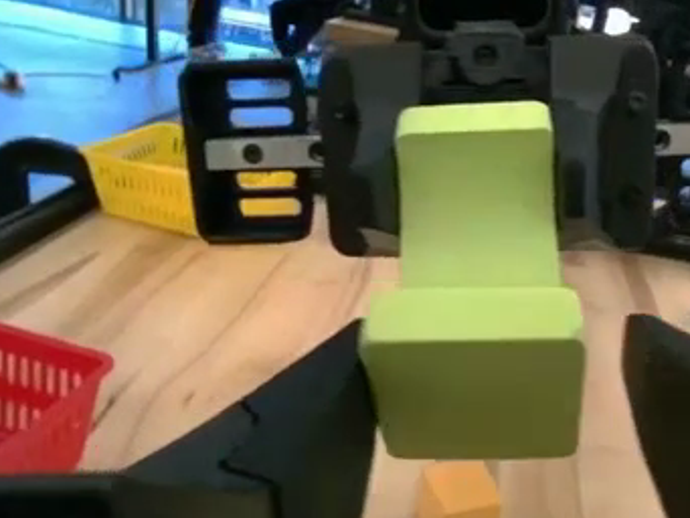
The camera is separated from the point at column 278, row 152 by 211mm.
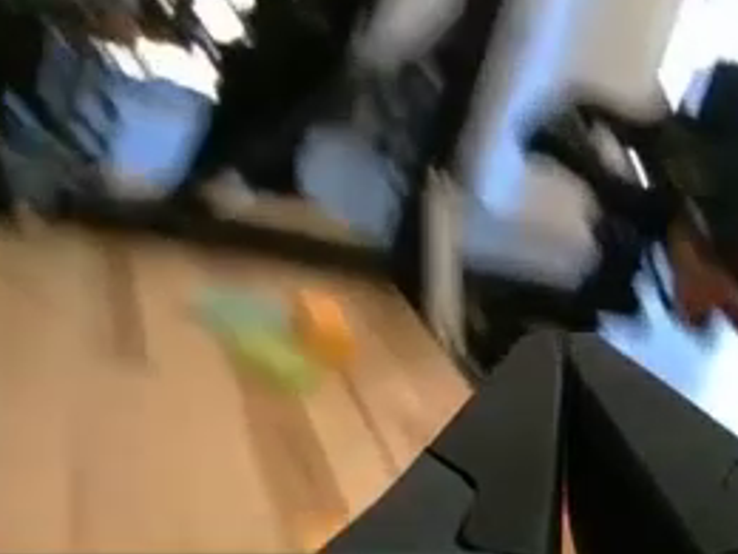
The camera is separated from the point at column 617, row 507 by 77mm.
